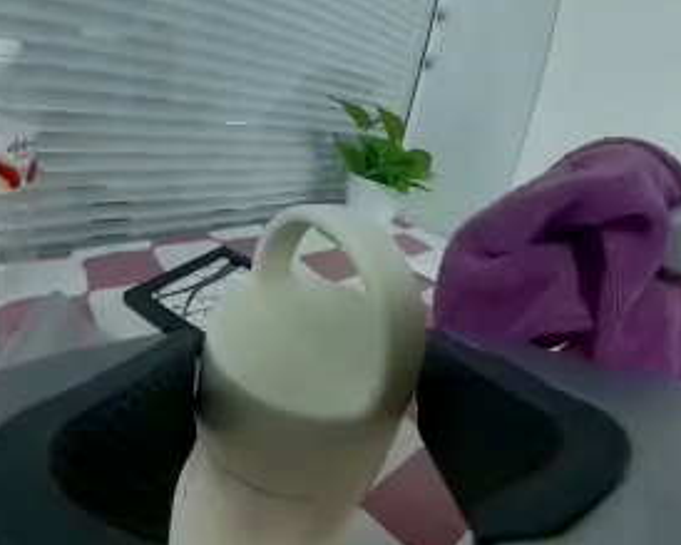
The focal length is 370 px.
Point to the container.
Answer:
[292,386]

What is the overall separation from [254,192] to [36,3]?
1.288 ft

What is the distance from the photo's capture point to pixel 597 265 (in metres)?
0.12

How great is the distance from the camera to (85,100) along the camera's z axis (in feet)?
1.04

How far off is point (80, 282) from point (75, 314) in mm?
104

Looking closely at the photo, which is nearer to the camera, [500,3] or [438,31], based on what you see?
[438,31]

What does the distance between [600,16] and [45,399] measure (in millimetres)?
1990

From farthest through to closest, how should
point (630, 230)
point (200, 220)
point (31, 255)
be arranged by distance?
point (200, 220) → point (31, 255) → point (630, 230)

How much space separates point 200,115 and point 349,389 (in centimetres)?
44.3

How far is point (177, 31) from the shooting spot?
1.125ft

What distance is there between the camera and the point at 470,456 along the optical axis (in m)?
0.08

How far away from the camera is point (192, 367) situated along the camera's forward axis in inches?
3.65

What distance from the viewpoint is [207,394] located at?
9.6 cm

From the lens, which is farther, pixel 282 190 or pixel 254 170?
pixel 282 190

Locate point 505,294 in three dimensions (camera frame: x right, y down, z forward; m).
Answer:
(0.060, 0.010, 0.137)

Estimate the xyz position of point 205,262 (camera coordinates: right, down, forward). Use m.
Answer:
(-0.157, -0.007, 0.430)

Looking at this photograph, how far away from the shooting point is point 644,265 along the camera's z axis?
108 mm

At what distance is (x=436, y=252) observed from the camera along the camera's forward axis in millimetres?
645
